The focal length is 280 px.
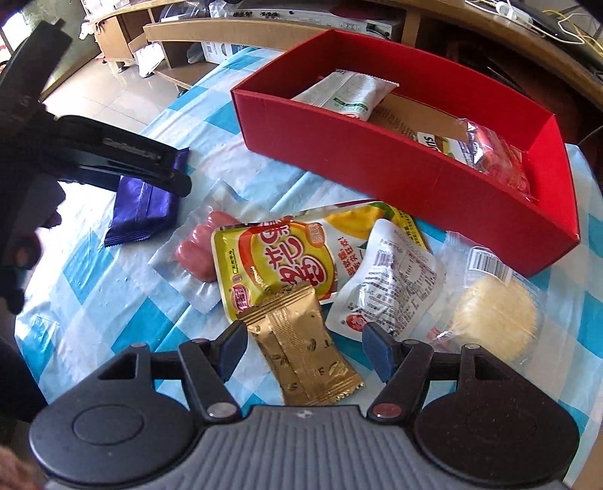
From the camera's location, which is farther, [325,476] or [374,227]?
[374,227]

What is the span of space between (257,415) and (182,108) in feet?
1.167

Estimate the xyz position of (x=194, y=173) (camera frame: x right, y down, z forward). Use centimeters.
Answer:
(-10.4, -8.4, 24.1)

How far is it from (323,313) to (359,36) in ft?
1.000

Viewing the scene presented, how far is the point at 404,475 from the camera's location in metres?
0.037

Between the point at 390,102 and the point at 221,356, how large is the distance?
0.311 meters

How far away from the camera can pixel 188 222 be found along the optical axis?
0.211 metres

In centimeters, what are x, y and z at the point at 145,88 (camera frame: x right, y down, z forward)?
(-65.6, -71.7, 85.5)

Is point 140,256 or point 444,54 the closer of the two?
point 140,256

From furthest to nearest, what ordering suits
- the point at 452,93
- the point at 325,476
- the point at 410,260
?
the point at 452,93 > the point at 410,260 > the point at 325,476

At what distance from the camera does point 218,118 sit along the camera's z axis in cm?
27.4

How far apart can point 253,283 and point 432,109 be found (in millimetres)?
281

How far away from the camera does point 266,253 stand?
181 mm

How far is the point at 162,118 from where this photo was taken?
0.938 ft

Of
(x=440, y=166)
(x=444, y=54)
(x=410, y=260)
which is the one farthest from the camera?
(x=444, y=54)

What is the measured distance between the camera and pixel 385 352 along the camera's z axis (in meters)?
0.098

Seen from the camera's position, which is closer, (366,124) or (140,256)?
(366,124)

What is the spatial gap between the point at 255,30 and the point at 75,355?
509mm

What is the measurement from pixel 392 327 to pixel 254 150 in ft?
0.631

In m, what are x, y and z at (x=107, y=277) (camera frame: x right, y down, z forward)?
(-0.173, 0.013, 0.203)

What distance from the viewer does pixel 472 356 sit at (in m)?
0.076

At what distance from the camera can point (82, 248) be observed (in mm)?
216

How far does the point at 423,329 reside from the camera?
0.574 ft
